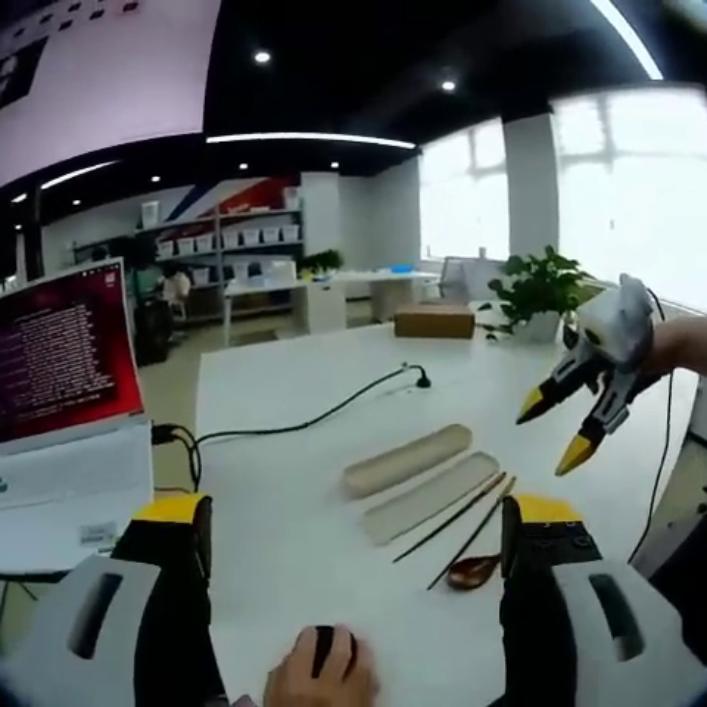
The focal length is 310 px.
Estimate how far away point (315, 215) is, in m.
5.328
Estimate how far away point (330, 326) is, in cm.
317.2
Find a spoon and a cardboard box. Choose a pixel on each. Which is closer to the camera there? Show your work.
Spoon: pixel (469, 573), depth ≈ 26.8 cm
Cardboard box: pixel (416, 320), depth ≈ 113.3 cm
Depths: 26.8 < 113.3
Closer: spoon
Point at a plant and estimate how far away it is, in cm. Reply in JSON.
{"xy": [547, 283], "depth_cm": 99.9}
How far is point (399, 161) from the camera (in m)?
4.444
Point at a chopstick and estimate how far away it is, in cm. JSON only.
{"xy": [494, 482], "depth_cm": 42.7}
